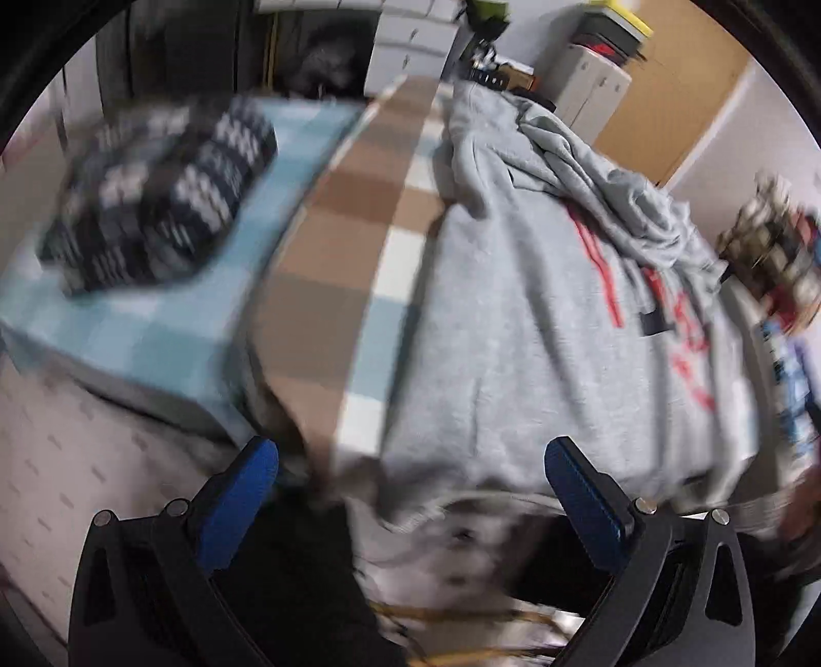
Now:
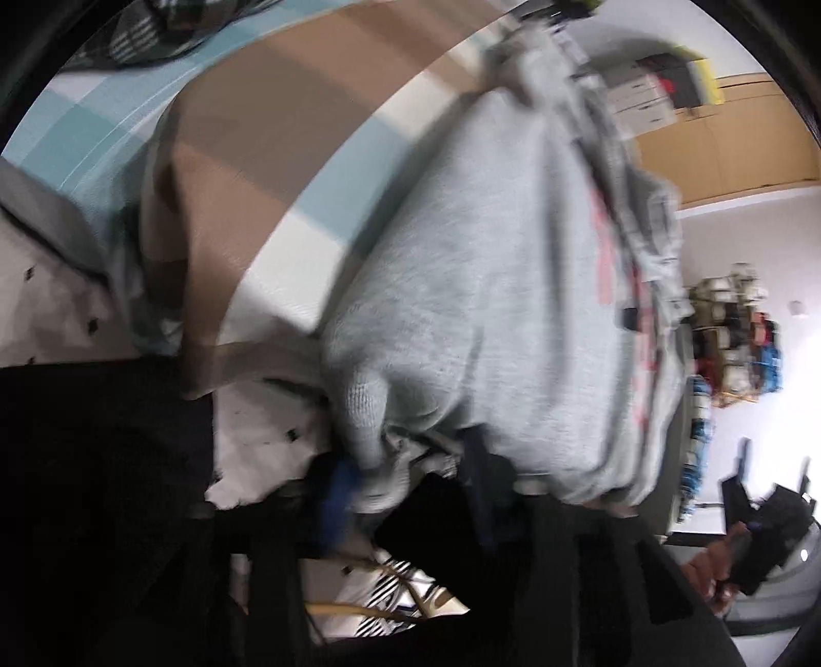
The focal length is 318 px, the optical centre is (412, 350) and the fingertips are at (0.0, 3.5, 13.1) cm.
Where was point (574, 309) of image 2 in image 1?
[574, 358]
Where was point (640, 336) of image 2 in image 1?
[674, 329]
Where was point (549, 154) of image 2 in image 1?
[517, 229]
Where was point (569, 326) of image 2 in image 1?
[572, 376]
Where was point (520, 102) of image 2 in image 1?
[471, 216]
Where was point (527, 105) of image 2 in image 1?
[478, 214]
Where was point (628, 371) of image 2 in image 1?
[664, 373]
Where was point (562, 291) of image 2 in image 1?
[558, 352]
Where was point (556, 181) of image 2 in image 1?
[529, 255]
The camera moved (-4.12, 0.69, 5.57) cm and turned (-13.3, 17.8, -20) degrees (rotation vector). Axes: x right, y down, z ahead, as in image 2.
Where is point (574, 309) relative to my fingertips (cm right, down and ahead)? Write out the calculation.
Same point in image 1: (574, 358)
Lens distortion: large, but it mostly cancels out here
With the camera's turn undone = (574, 358) rotated by (13.3, -17.8, 20) degrees = (466, 321)
Disparity in x = 466 - 574 = -108 px
Pixels from centre = 466 - 412 = 54 px
Depth = (focal length * move right - pixels from centre * move ahead) / disparity = (318 * (-4.12) - 54 * 5.57) / (-108) = (-1310.16 - 300.78) / (-108) = -1610.94 / (-108) = 14.9 cm
Right of the camera: about 8.4 cm
Down from the camera: about -2.1 cm
From the fingertips = (right, down, depth) - fingertips = (8.4, -2.1, 14.9) - (0.0, 3.5, 13.1) = (8.4, -5.6, 1.8) cm
Between the fingers? no
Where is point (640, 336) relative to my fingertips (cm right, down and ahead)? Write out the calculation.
Same point in image 1: (674, 329)
Lens distortion: too large to triangulate
Estimated depth: about 22.8 cm
Right of the camera: about 20.2 cm
Down from the camera: about -1.3 cm
From the fingertips = (right, down, depth) - fingertips = (20.2, -1.3, 22.8) - (0.0, 3.5, 13.1) = (20.2, -4.8, 9.7) cm
Between the fingers? no
